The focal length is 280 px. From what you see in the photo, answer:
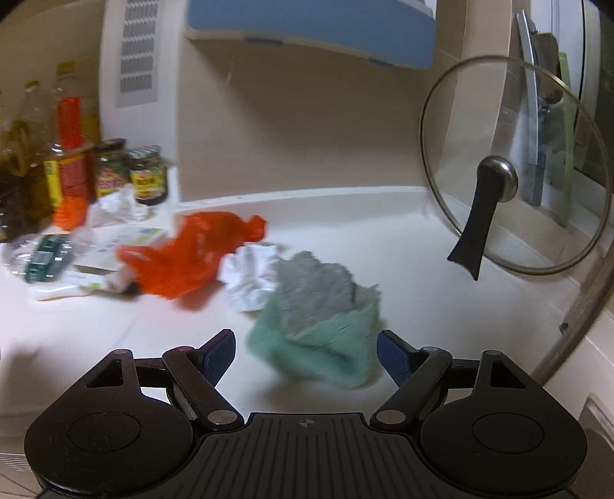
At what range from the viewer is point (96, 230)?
37.9 cm

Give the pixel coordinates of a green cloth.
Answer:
(319, 319)

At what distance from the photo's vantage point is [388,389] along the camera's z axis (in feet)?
0.717

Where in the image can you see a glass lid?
(510, 169)

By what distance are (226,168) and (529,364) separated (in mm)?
434

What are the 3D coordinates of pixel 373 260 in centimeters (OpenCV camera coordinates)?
(9.3, -0.8, 37.5)

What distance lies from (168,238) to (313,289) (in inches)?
8.63

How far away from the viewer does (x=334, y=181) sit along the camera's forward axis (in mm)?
415

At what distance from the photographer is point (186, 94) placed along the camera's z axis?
26.0 cm

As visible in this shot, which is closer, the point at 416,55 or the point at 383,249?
the point at 416,55

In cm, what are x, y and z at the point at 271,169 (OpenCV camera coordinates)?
(-4.2, -12.7, 36.1)

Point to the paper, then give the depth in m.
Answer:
[250, 276], 0.267 m

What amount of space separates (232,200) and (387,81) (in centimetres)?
28.5

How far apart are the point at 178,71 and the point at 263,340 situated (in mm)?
291

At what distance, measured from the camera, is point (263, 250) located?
288 mm

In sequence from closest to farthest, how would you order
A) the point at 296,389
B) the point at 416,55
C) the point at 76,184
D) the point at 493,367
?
the point at 493,367, the point at 296,389, the point at 416,55, the point at 76,184

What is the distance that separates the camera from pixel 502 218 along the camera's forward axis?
39.2 centimetres

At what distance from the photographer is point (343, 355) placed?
0.631 ft

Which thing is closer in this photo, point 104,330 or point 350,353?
point 350,353

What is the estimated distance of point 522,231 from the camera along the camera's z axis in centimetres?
36.5
